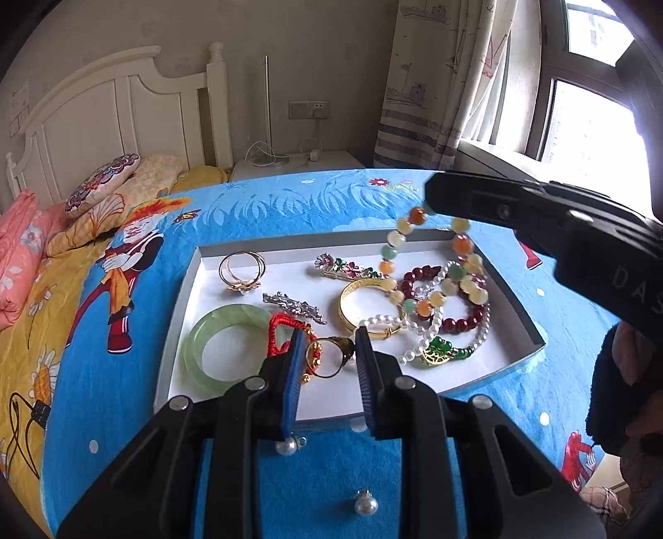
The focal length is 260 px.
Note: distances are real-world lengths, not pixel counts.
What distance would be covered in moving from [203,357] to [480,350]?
22.8 centimetres

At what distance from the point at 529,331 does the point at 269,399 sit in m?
0.22

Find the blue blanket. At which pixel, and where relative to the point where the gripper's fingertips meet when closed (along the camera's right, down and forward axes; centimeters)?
(249, 207), offset (-12.0, -13.0, 22.5)

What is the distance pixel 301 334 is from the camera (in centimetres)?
11.4

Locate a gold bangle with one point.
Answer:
(365, 307)

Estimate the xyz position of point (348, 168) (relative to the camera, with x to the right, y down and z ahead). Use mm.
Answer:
(67, -395, 914)

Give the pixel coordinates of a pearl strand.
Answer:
[434,328]

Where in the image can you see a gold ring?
(332, 357)

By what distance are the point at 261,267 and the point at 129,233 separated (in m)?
0.27

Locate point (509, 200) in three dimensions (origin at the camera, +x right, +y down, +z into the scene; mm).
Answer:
(65, -27, 74)

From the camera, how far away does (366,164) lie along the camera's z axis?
1113 mm

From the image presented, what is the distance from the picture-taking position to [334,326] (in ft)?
0.67

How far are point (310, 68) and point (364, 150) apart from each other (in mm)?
477

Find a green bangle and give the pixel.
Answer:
(224, 344)

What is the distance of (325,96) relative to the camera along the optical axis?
0.92 meters

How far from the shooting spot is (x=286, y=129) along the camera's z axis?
986mm

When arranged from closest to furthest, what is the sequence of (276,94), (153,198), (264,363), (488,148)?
(264,363), (488,148), (153,198), (276,94)

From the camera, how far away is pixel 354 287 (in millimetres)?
231

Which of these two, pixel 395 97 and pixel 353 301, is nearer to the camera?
pixel 353 301

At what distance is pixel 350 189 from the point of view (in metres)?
0.41

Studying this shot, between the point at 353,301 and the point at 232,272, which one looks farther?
the point at 232,272

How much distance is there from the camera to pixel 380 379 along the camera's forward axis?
8.2cm

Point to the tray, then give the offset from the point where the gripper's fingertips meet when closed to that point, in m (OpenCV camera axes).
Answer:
[535,332], offset (0.176, 0.016, 0.033)
